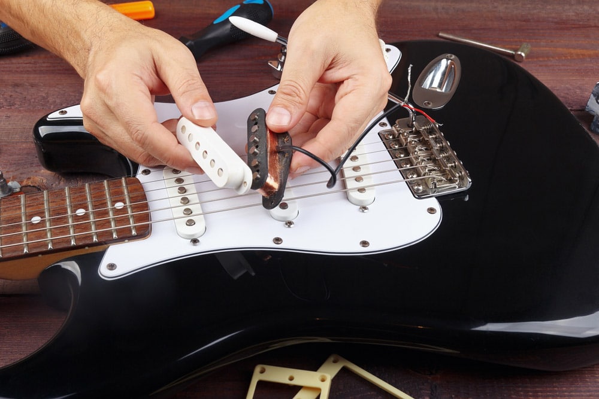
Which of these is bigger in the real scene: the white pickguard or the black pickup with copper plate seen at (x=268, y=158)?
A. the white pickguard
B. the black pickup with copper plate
A
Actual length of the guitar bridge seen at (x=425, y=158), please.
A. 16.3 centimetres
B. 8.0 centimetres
B
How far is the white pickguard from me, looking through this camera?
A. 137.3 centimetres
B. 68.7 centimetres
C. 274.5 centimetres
B
